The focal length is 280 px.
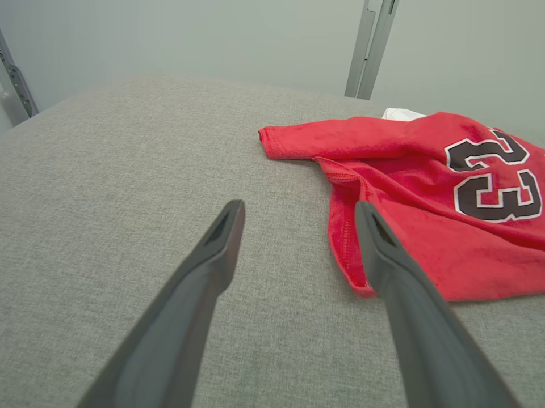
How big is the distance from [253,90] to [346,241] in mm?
309

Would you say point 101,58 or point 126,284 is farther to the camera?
point 101,58

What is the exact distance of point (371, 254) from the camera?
3.28 inches

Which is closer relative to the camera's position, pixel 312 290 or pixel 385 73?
pixel 312 290

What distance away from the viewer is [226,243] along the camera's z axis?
0.085 metres

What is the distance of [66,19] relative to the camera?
737mm

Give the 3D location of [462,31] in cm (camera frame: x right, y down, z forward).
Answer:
(46.6, -42.5, 61.8)

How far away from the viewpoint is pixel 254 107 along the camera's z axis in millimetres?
372

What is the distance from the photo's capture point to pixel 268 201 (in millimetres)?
239

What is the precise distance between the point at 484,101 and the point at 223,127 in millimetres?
787

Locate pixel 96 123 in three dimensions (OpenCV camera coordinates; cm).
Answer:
(-20.2, -9.3, 32.5)

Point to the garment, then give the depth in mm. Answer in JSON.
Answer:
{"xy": [439, 226], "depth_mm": 209}

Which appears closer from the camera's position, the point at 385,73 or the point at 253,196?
the point at 253,196

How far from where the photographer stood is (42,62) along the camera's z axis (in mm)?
824

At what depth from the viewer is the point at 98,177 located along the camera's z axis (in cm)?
25.3

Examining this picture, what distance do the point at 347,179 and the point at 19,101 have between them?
3.628ft

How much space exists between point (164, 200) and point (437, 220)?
22.4 centimetres

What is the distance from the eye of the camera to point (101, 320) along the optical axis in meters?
0.173
